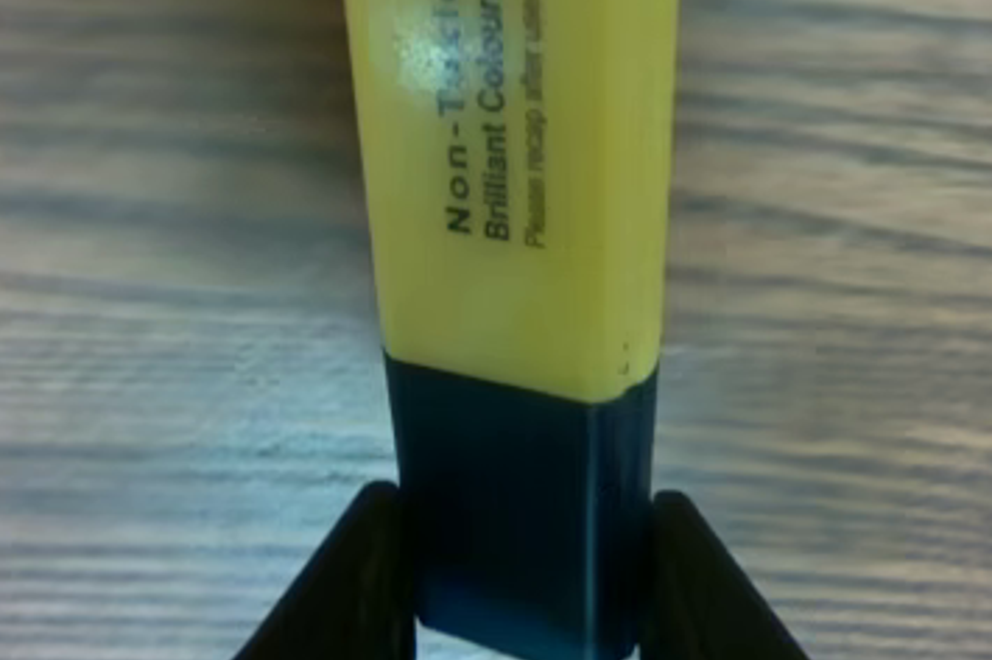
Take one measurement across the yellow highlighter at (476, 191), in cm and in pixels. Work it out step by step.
Actual size ≈ 2.5 cm
Opposite edges: (367, 191), (666, 191)
Apparent size = 666 - 367 = 299 px
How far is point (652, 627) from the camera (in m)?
0.081
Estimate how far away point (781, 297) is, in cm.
11.6
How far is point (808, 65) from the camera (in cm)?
10.6
